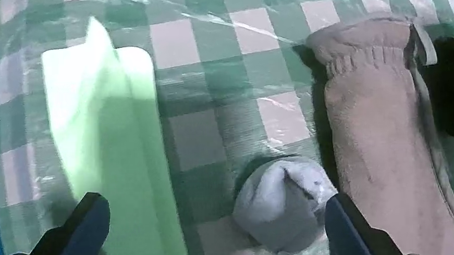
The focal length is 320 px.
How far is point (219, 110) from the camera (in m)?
0.210
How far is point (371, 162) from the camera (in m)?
0.164
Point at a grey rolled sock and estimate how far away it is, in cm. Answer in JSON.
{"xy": [283, 206], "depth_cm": 15.7}
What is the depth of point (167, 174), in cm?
19.1
